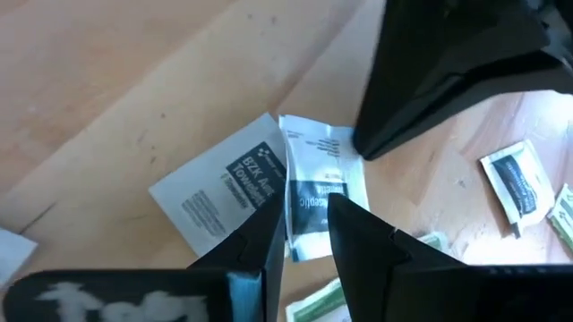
1. can u tell if the packet at pixel x=516, y=173 is left or right of gripper
Right
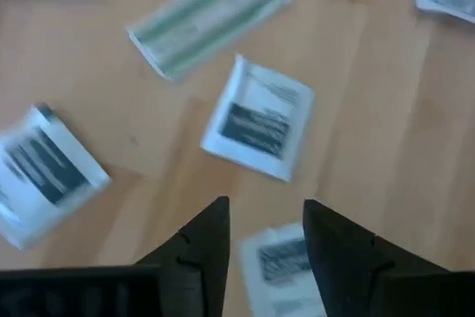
2. can u tell if the white packet at pixel x=32, y=174 is left or right of gripper
Left
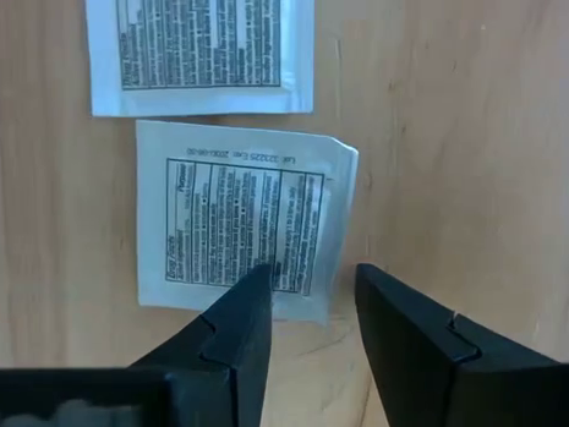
3. can u tell if the pale white packet at pixel x=245, y=189 is left or right of gripper
Left
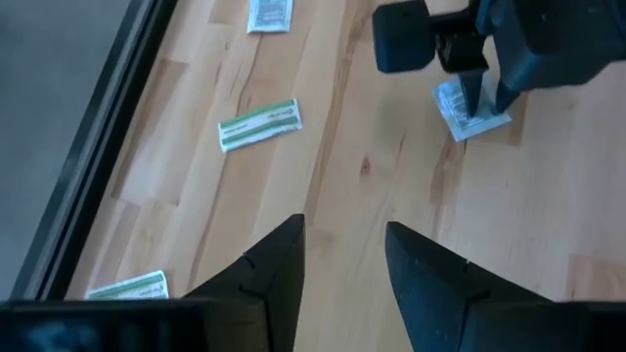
4. can u tell if the white packet at pixel x=268, y=15 is left or right of gripper
Left
